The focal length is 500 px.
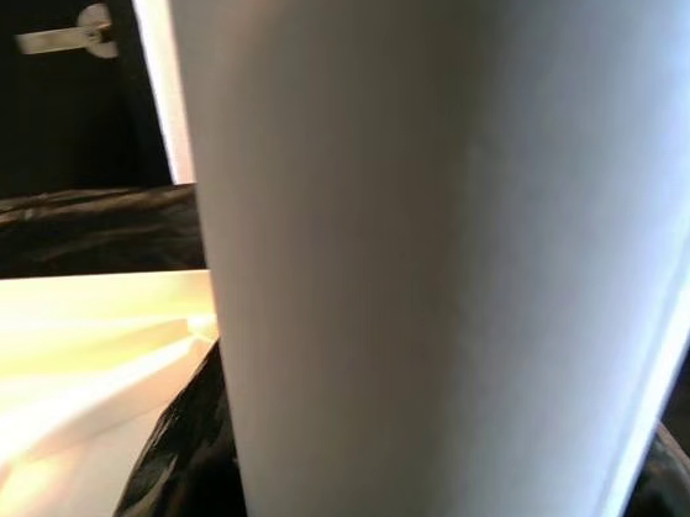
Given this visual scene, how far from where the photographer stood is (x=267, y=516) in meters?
0.062

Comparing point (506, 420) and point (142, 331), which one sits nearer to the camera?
point (506, 420)

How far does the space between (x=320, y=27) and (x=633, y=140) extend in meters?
0.029

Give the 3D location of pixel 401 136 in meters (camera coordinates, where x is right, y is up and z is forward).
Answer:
(0.005, 0.011, 0.044)

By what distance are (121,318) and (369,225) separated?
26.6 cm

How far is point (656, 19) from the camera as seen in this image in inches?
1.60

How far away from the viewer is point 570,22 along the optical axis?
4.0 centimetres

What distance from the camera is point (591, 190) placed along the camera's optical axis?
45 millimetres

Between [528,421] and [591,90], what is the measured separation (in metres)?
0.034

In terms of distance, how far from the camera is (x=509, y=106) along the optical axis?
0.043 m

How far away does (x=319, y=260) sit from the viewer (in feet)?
0.166

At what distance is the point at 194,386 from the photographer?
69 mm

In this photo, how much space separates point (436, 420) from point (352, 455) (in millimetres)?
11

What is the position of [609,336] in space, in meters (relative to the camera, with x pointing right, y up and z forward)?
(0.028, -0.008, 0.052)

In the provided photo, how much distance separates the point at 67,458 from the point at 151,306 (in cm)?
10.4

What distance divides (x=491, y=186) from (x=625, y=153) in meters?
0.012

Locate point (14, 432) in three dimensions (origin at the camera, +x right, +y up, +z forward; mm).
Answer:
(-131, -69, 196)

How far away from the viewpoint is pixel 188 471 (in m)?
0.059

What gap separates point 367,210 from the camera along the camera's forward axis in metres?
0.048

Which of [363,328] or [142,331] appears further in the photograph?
[142,331]

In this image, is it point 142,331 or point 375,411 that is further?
point 142,331
